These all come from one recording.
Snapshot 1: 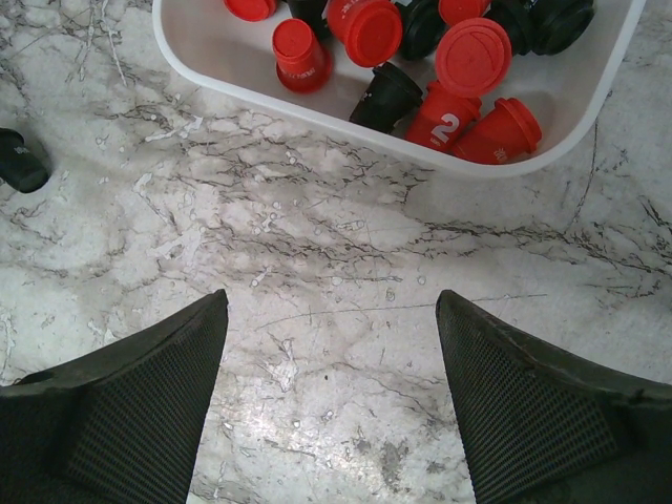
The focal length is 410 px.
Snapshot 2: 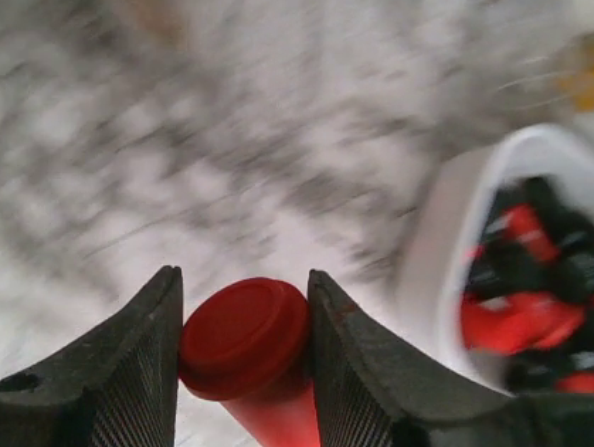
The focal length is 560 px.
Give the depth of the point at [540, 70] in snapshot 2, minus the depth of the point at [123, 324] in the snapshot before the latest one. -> 12.9 cm.
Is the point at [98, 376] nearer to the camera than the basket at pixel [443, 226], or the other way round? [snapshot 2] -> The point at [98, 376].
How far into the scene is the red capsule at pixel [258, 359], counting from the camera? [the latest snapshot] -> About 12.4 cm.
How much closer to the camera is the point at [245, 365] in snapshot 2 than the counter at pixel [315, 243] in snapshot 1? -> 15.2 cm.
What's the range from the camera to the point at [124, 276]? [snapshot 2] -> About 27.9 cm.
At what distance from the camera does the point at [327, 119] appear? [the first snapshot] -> About 20.9 cm.
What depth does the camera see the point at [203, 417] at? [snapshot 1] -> About 12.2 cm.
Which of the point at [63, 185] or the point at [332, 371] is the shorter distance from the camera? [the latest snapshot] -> The point at [332, 371].
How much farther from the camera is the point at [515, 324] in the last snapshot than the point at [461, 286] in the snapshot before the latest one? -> 8.9 cm.
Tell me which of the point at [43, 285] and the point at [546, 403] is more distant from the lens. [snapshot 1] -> The point at [43, 285].
